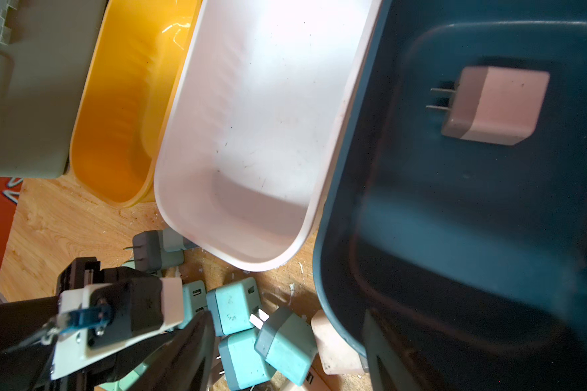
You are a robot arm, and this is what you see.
> How far forward of the tool tip is the white tray near (245,165), along the tool axis, in inches? Reply in plain English.
6.9 inches from the fingertips.
> what is distance of the dark blue tray near (467,233) to the camera
Report lengths in inches. Reply in plain English.
It's about 6.6 inches away.
> How long is a straight line from the fingertips to the yellow tray near (147,28), in inches? Reply in plain English.
15.6 inches in a straight line.
> How far to the side of the end effector does the dark blue tray near (467,233) lie, in inches? Reply in plain English.
Looks like 5.2 inches to the right.
> Does the white tray near (245,165) sit on the left-hand side of the gripper in this picture? Yes or no?
Yes
> How should I move — left/right, up/down — so the gripper aims at the teal plug near (285,343), in inches? Reply in plain English.
I'd say 0.1 inches to the left and 3.4 inches down.
